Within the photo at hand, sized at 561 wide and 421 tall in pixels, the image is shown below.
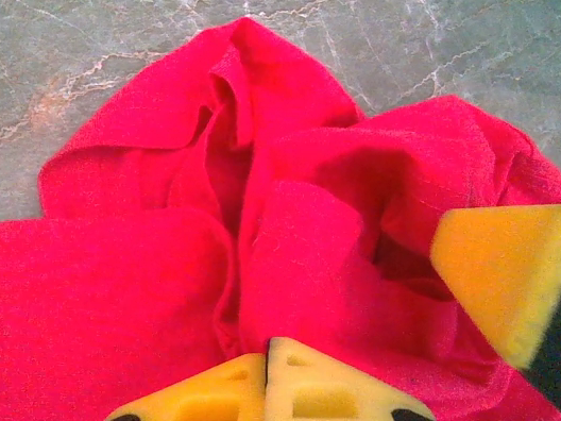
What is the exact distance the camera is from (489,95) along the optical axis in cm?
25.8

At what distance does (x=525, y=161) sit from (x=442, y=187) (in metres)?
0.061

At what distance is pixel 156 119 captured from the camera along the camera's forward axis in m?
0.146

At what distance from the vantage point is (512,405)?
171mm

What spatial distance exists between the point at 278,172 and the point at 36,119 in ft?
0.281

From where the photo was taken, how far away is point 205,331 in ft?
0.475

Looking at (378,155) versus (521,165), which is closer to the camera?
(378,155)

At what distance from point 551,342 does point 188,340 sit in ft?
0.347

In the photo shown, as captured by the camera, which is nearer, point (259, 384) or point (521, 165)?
point (259, 384)

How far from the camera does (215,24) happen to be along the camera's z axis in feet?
0.576

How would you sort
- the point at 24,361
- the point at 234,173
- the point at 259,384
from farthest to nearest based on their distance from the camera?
the point at 234,173
the point at 24,361
the point at 259,384

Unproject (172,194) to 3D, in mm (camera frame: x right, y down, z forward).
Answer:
(-38, -6, 146)

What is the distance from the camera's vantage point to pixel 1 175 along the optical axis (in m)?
0.133

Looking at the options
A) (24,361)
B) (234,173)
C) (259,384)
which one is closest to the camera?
(259,384)

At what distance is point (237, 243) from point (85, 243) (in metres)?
0.049

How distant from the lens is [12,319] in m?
0.122

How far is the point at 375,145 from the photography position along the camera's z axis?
0.436 ft

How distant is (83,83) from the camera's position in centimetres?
14.8

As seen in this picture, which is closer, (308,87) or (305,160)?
(305,160)

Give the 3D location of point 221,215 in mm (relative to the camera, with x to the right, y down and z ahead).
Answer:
(-21, 2, 144)

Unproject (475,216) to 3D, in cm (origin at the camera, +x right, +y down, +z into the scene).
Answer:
(4.5, 0.1, 9.9)

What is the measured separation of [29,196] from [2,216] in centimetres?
1.0
